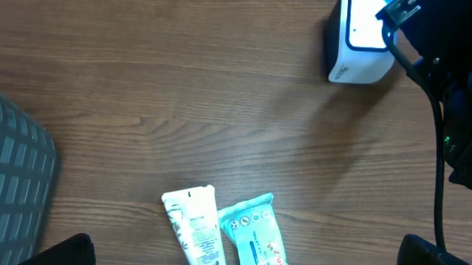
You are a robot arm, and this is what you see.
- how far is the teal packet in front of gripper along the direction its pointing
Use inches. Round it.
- Approx. 9 inches
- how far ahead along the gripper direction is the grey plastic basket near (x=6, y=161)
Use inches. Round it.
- Approx. 6 inches
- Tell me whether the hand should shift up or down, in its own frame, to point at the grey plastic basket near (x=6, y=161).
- Down
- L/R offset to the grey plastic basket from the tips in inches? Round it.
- Left 9 inches
